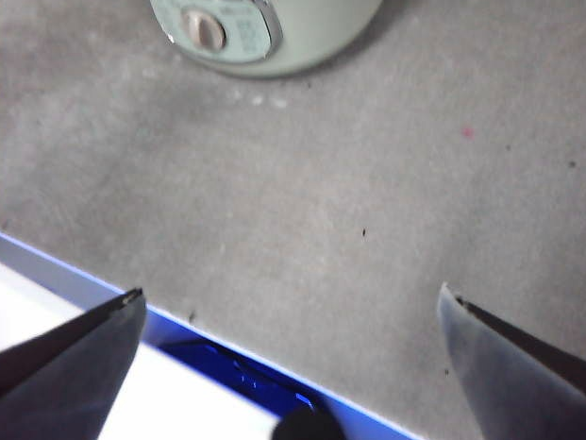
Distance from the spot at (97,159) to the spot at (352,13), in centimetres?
approx. 28.3 centimetres
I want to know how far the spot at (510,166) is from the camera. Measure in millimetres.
approx. 366 millimetres
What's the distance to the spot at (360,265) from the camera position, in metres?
approx. 0.354 metres
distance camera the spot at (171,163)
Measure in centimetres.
approx. 41.8 centimetres
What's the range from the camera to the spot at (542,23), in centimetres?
approx. 41.4 centimetres
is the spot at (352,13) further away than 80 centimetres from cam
no
